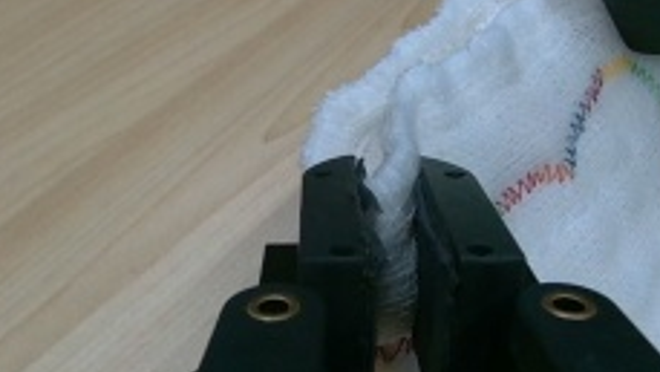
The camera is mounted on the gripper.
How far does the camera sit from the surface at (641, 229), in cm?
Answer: 13.5 centimetres
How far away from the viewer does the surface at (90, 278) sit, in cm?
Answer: 18.7 centimetres
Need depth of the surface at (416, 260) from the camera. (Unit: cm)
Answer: 9.8 centimetres
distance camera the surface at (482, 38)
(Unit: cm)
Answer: 11.4 centimetres
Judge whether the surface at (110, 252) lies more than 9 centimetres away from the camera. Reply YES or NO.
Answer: YES
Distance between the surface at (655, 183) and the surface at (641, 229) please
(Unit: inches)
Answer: 0.5 inches
